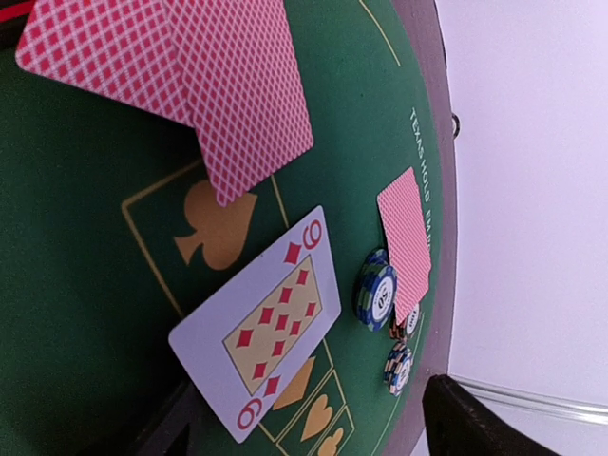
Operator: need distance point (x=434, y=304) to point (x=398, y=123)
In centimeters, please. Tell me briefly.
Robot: About 23.7 centimetres apart.
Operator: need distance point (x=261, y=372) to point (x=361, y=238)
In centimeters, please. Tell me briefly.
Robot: About 9.2 centimetres apart.
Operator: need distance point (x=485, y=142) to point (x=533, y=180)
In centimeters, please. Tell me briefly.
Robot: About 8.3 centimetres apart.
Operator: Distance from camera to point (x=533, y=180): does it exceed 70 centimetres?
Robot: no
